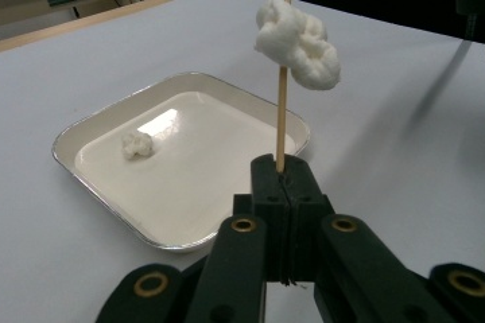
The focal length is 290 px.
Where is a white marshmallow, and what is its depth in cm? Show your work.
Pixel: (293, 37)
Endpoints: (283, 65), (319, 20)
Size in pixels = √((319 − 283)² + (65 − 20)²) = 58 px
True size ≈ 2.0 cm
Depth = focal length × true size / size in pixels = 290 × 2.0 / 58 = 10.0 cm
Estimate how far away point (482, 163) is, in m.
0.232
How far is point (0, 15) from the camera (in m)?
1.195
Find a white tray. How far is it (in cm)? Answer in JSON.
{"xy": [167, 191], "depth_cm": 20.2}
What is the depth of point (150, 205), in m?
0.194
